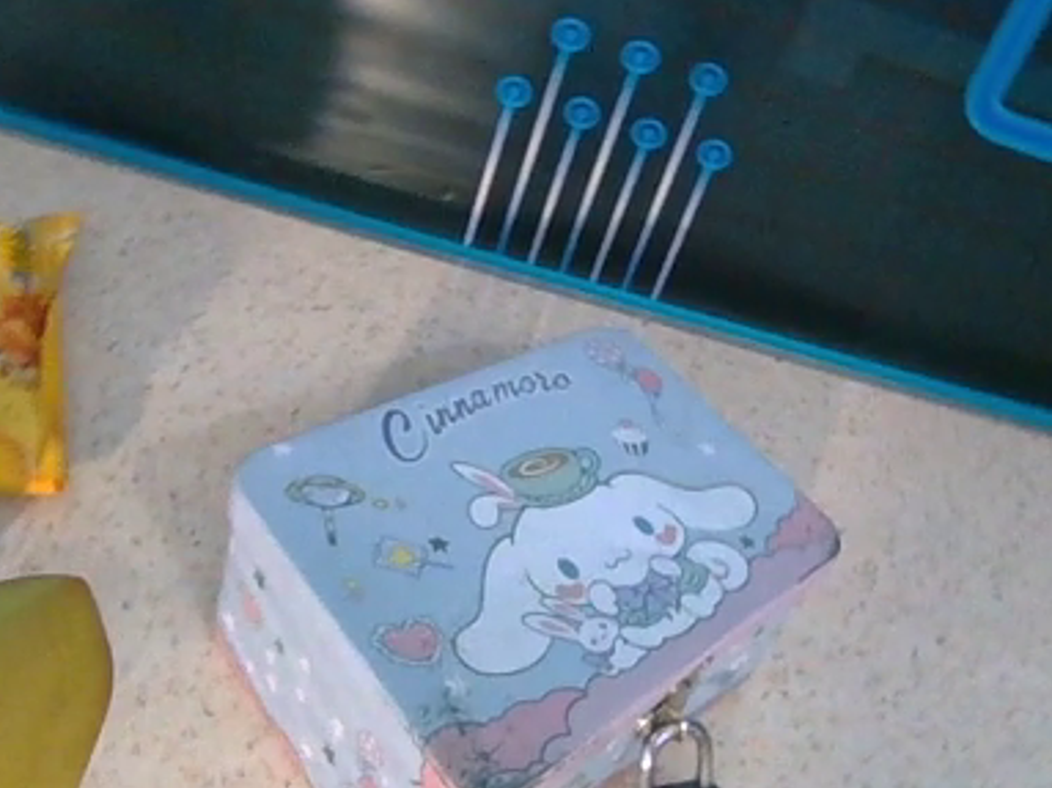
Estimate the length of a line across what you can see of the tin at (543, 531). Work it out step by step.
Actual size ~ 18.1 cm
Edge pixels: (287, 735), (704, 403)
Size in the image = sqrt((704 - 287)**2 + (735 - 403)**2) = 533 px
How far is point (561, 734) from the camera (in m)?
0.282
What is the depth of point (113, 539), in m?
0.369
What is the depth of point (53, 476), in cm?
36.7
